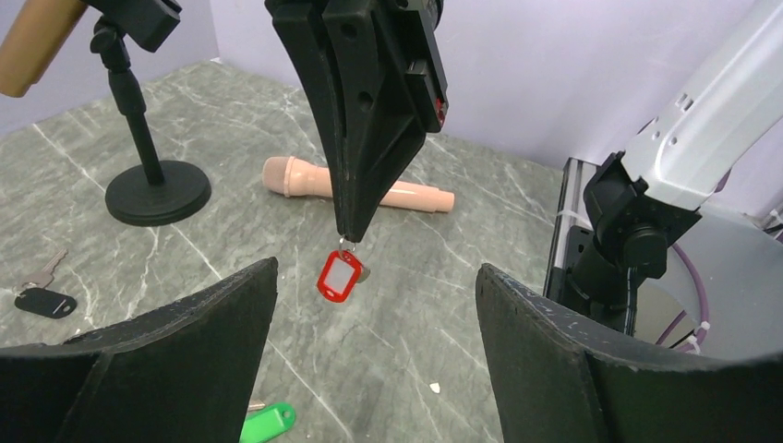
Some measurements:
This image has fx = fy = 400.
Q: In a horizontally flipped copy of this photo, which side would the red-tagged key at (341, 272) be on compared with the black key at (39, 300), right or left?
A: left
Q: If this image were mirrored left-to-right, would the black key at (39, 300) then be to the right or left of the red-tagged key at (341, 272)?
A: right
